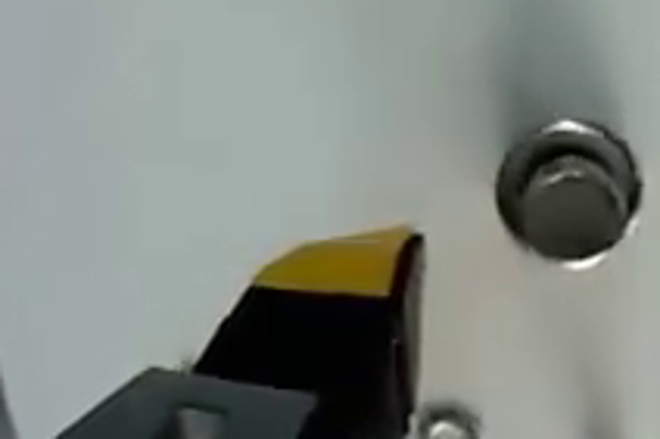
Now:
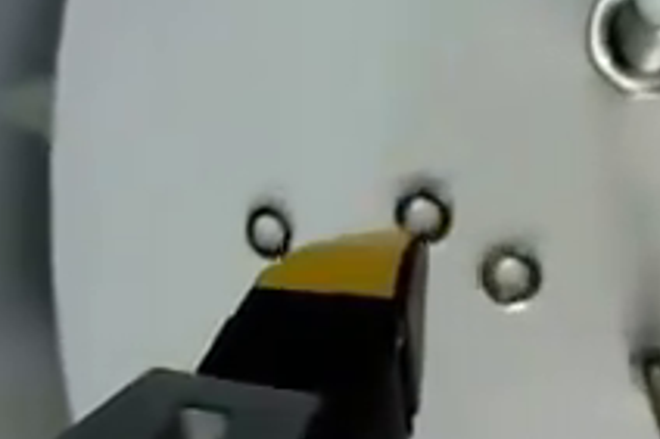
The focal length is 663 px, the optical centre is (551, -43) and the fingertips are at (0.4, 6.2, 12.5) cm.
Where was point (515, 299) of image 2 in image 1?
out of view
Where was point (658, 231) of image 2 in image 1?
[608, 376]
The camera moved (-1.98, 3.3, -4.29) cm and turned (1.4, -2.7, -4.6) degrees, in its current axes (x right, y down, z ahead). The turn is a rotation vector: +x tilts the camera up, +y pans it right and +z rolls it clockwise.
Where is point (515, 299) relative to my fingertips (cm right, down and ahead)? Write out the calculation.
Match in image 1: out of view, so can't triangulate
Depth by eye ~ 18.6 cm
Right of the camera ~ -1.1 cm
Down from the camera ~ 10.6 cm
Offset = (right, down, depth) - fingertips = (-1.1, 10.6, 18.6) - (0.4, 6.2, 12.5) = (-1.5, 4.4, 6.1) cm
Would closing now pinch that exact spot? no
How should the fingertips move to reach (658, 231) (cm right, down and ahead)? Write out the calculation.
Match in image 1: (608, 376)
Lens distortion: too large to triangulate
Depth by eye ~ 19.1 cm
Right of the camera ~ 3.3 cm
Down from the camera ~ 8.5 cm
Offset = (right, down, depth) - fingertips = (3.3, 8.5, 19.1) - (0.4, 6.2, 12.5) = (2.9, 2.3, 6.6) cm
Would closing now pinch that exact spot? no
